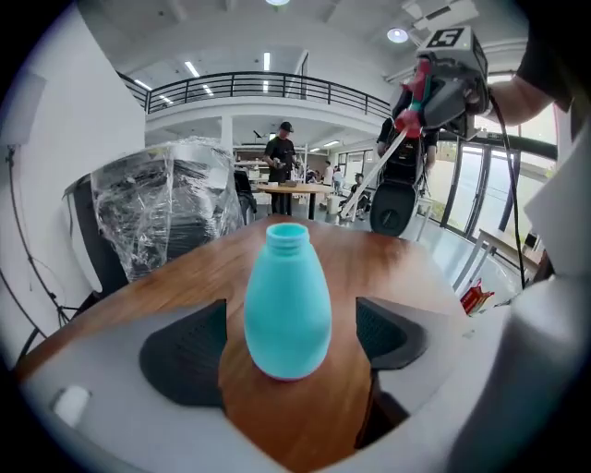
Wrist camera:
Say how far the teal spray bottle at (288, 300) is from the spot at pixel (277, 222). roughly 46 centimeters
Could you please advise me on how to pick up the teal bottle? Grip it gently around the middle of its body from both sides and keep it upright as you lift.
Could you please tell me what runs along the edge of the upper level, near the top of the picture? A dark metal railing
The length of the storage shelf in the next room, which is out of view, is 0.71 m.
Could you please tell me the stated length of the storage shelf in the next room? 0.71 m
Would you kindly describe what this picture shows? A teal bottle stands on a brown wooden surface between two dark gripper fingers, in a bright, white-walled room with people and a plastic-wrapped chair in the background.
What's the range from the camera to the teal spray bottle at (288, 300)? Maybe 6 centimeters.
